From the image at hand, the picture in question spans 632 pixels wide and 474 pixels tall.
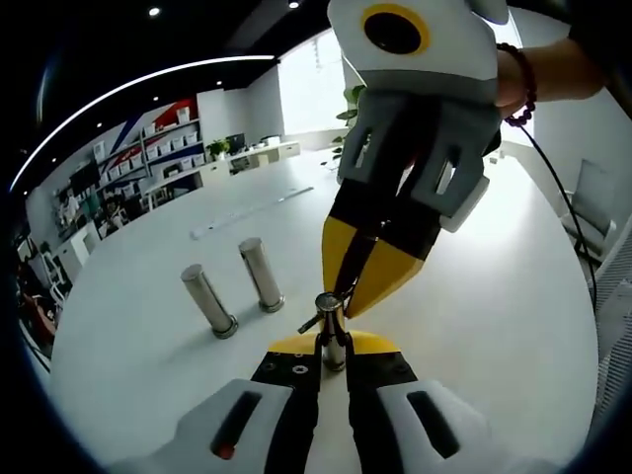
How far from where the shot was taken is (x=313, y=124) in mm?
3221

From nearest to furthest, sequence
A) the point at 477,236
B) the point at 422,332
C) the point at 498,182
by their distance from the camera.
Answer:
the point at 422,332
the point at 477,236
the point at 498,182

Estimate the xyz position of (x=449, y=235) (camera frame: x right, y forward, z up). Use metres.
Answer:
(0.161, 0.247, 0.006)

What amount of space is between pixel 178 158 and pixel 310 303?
5.101 meters

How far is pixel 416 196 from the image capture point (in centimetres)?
8.4

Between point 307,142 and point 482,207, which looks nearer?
point 482,207

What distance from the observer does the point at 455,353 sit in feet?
0.371

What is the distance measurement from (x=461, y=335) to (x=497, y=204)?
0.341 metres

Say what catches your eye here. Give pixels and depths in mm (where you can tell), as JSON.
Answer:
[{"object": "thin cotter pin", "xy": [310, 323]}, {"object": "short upright metal pin", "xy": [331, 334], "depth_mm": 102}]

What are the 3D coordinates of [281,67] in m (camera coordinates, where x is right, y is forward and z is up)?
(-0.955, 3.071, 3.484)

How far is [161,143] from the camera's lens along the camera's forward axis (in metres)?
3.126

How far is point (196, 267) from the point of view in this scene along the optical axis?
0.129 meters

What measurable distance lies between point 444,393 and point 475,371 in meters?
0.088

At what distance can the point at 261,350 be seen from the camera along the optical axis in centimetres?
13.7

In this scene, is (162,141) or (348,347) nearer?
(348,347)

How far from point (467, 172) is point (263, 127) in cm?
521.8

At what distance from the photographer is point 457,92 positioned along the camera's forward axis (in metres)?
0.063

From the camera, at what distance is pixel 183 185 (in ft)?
11.958
